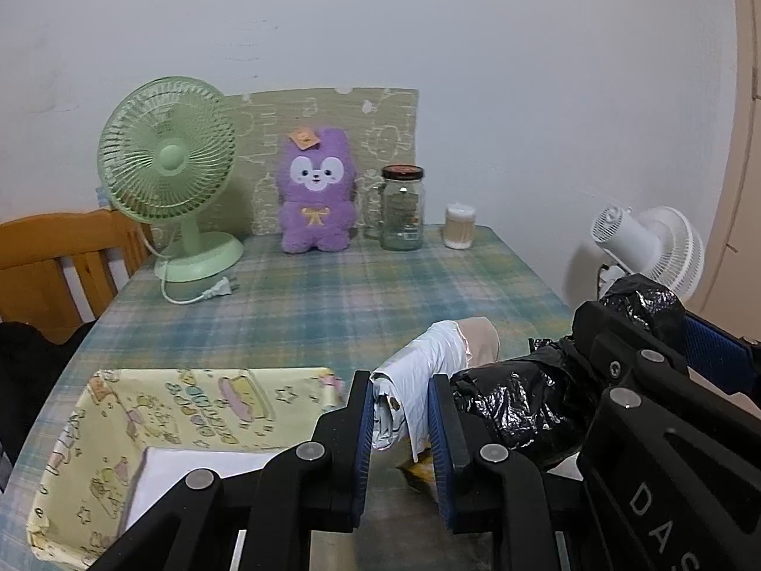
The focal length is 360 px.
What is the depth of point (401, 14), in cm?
52.1
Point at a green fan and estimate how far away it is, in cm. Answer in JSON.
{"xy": [169, 138], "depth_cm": 38.5}
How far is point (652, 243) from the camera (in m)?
0.646
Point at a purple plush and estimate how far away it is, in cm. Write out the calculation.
Position in the image: (316, 178)
Edge pixels: (279, 192), (352, 188)
Span in the image = √((352 − 279)² + (192 − 188)²) = 73 px
True span ≈ 12.6 cm
Distance from the camera = focal length × true span ÷ span in the image = 360 × 12.6 ÷ 73 = 62.1 cm
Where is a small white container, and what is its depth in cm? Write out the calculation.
Position in the image: (459, 215)
Edge pixels: (456, 249), (461, 203)
Span in the image = √((461 − 456)² + (249 − 203)²) = 46 px
True span ≈ 8.3 cm
Distance from the camera = focal length × true span ÷ span in the image = 360 × 8.3 ÷ 46 = 65.0 cm
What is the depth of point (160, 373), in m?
0.216
